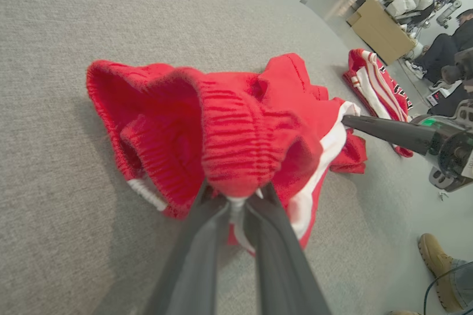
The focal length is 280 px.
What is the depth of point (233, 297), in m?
0.160
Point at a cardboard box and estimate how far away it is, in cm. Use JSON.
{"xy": [378, 29], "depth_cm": 253.8}
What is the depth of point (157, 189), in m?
0.159
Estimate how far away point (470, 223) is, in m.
1.536
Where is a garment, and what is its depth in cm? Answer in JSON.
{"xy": [241, 129], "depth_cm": 8.8}
